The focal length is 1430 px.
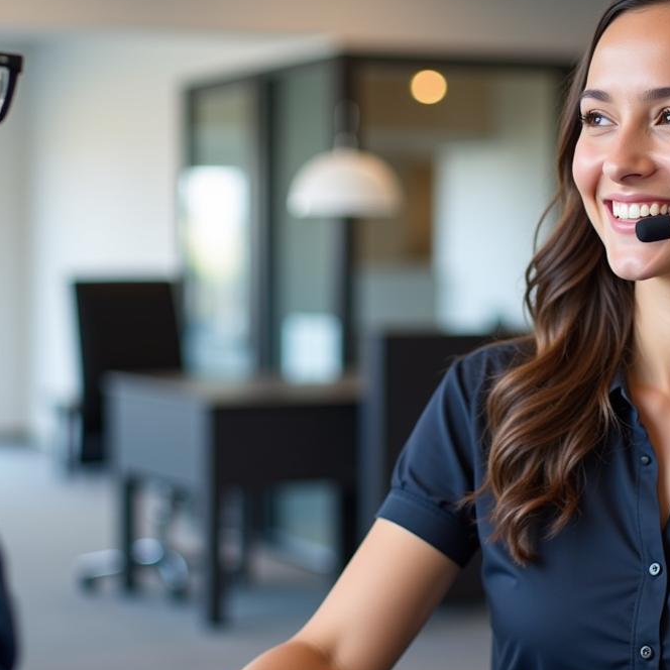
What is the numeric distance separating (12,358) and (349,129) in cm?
528

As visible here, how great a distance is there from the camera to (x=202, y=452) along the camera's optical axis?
17.8ft

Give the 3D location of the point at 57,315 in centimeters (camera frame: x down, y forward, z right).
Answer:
(-15, 1111, -215)

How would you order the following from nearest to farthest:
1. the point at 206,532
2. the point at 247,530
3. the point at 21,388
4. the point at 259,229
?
the point at 206,532
the point at 247,530
the point at 259,229
the point at 21,388

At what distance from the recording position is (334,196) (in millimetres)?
6150

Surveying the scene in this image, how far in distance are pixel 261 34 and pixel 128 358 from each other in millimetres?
1914

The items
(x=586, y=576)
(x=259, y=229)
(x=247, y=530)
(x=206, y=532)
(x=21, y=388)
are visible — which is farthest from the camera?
(x=21, y=388)

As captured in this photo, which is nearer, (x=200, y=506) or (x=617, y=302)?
(x=617, y=302)

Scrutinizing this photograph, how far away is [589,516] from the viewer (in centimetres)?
159

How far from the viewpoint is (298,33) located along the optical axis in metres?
7.31

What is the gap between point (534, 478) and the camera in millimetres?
1615

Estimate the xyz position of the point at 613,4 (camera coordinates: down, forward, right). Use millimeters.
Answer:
(-389, 1694, 329)

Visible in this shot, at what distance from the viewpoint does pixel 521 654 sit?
157 centimetres

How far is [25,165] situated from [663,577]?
10.7m

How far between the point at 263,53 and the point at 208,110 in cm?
71

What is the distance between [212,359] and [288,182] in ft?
4.29

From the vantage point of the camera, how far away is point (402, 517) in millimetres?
1648

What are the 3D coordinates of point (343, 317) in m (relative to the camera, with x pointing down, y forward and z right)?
(-0.09, 7.30, 0.04)

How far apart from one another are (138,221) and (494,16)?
10.5ft

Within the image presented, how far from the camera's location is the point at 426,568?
1629mm

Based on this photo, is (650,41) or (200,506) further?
(200,506)

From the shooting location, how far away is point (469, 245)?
8070mm

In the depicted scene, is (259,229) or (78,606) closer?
(78,606)
